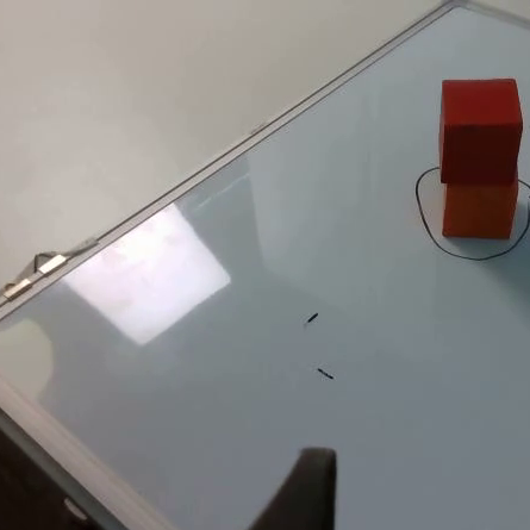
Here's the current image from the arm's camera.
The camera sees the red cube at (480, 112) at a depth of 0.464m.
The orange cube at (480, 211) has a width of 0.047m.
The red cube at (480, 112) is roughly 0.051m across.
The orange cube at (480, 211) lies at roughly 0.506m from the camera.
